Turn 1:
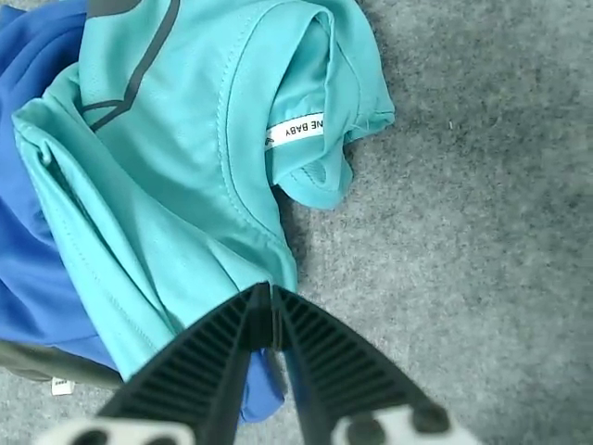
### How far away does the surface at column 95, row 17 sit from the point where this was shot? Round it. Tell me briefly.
Its depth is about 16 cm.

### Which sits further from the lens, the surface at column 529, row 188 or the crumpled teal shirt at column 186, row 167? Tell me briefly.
The surface at column 529, row 188 lies farther out.

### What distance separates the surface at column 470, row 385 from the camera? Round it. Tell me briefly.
23 cm, roughly.

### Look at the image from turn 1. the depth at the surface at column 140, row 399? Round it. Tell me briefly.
Looks like 8 cm.

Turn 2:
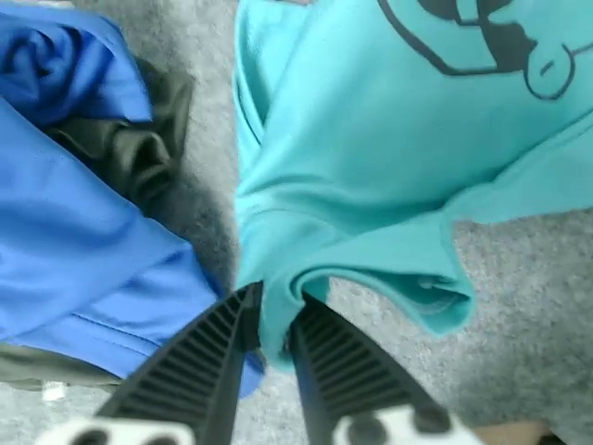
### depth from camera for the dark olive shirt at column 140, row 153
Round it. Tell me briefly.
21 cm, roughly.

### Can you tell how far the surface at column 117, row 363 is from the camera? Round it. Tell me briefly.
Looks like 22 cm.

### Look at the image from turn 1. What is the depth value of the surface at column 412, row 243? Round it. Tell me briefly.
The camera is 23 cm from the surface at column 412, row 243.

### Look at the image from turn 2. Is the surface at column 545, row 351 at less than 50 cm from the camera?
Yep.

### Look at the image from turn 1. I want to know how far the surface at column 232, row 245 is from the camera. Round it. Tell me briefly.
The camera is 20 cm from the surface at column 232, row 245.

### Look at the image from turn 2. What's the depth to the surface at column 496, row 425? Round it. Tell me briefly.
Estimated at 22 cm.

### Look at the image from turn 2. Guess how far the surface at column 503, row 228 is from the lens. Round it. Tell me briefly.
Roughly 21 cm.

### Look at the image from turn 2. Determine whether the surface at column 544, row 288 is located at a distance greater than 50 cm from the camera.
Nope.

